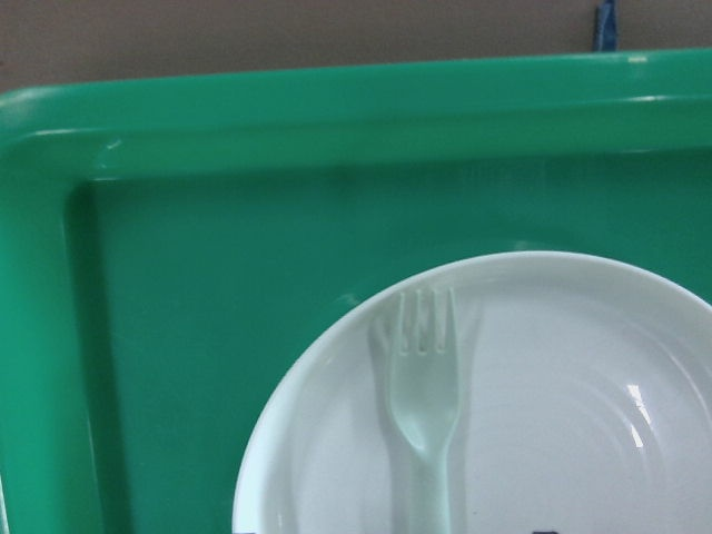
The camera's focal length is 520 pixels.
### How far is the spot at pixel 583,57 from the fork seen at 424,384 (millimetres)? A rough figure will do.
111 mm.

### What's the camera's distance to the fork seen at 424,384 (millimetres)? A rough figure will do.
178 mm.

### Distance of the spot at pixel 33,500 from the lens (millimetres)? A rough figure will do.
167 mm.

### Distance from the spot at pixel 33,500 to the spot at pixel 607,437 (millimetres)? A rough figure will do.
195 mm.

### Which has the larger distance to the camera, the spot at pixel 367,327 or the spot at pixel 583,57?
The spot at pixel 367,327.

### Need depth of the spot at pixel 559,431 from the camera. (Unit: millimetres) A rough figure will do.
182 mm.

